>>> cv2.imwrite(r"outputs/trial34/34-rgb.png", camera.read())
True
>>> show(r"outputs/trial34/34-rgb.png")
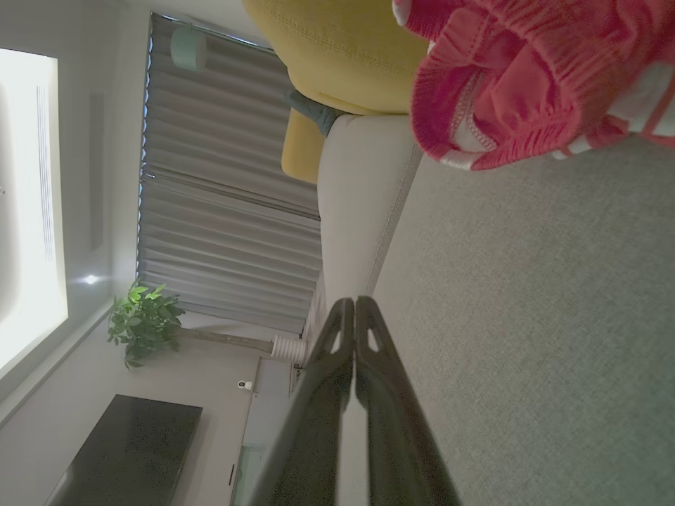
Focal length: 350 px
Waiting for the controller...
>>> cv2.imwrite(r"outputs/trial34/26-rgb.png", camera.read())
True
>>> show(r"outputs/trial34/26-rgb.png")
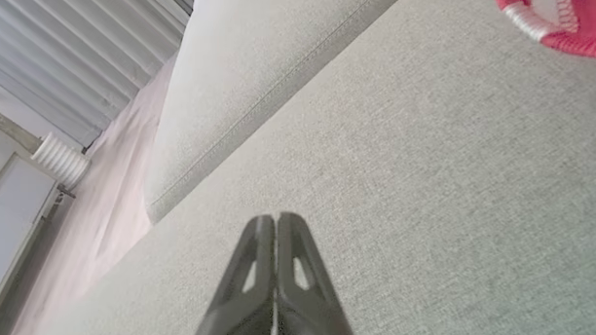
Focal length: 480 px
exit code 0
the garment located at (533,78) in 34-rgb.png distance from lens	0.14 m
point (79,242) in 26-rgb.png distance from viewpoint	2.37 m
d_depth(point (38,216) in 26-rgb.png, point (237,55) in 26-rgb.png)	2.12 m
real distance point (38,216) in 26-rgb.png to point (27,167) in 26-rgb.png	0.42 m
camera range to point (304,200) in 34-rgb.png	3.95 m
